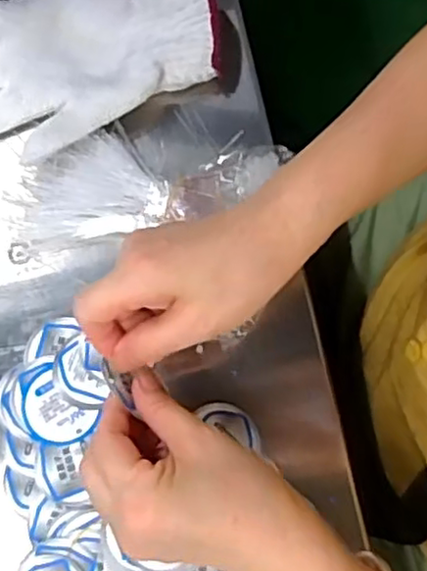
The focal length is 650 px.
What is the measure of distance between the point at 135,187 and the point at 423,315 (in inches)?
7.58

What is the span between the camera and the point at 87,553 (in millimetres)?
386

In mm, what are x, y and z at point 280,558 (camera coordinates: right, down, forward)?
(31, 123, 297)

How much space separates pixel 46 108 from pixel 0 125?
3.2 cm

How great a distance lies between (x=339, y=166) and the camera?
32.2cm

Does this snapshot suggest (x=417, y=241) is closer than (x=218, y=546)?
No

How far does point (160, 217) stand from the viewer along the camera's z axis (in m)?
0.411

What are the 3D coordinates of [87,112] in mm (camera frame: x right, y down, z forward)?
(-82, -113, 425)

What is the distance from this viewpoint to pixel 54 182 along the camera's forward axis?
42.2cm

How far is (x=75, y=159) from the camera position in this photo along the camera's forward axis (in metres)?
0.424

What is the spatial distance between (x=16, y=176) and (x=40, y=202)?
0.091 ft

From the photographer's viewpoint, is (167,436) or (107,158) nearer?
(167,436)

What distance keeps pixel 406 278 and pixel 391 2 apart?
3.986 ft

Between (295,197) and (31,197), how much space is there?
196 millimetres

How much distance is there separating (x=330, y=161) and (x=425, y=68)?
7.6 cm

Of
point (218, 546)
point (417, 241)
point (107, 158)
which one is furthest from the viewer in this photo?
point (417, 241)

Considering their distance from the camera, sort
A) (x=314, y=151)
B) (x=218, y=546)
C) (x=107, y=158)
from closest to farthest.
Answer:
(x=218, y=546) < (x=314, y=151) < (x=107, y=158)

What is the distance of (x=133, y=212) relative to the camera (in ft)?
1.359

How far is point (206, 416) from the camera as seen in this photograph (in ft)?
1.318

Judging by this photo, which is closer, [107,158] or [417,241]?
[107,158]

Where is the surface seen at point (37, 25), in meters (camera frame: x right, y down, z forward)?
(-0.120, -0.179, 0.446)

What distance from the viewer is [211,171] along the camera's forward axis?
42.2 centimetres

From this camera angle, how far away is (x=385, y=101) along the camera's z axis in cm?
33.5
